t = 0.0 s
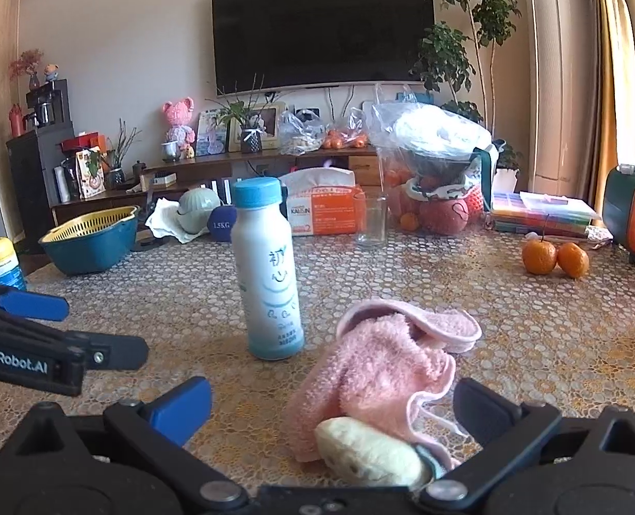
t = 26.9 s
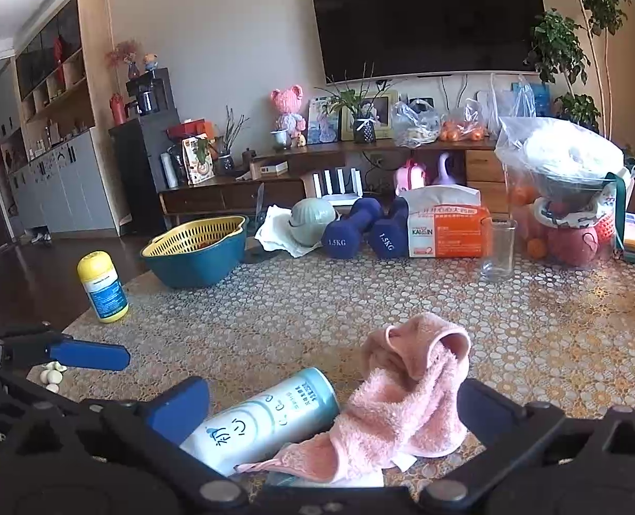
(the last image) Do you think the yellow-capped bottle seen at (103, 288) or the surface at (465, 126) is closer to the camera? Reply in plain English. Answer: Closer: the yellow-capped bottle seen at (103, 288)
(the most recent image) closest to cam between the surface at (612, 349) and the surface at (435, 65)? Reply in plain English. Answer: Pretty sure it's the surface at (612, 349).
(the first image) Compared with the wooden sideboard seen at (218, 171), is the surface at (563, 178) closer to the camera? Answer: Yes.
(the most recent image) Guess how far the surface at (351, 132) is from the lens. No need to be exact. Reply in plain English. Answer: That's 7 feet.
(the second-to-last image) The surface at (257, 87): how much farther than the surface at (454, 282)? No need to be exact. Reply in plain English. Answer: 5 feet, approximately.
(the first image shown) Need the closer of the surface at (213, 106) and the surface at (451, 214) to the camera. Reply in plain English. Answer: Going with the surface at (451, 214).
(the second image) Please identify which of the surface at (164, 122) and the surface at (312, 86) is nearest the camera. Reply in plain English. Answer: Looks like the surface at (312, 86).
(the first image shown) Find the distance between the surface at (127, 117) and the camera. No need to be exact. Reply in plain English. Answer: About 7 feet.
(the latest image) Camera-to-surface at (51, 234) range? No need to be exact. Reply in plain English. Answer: I'd estimate 12 feet.
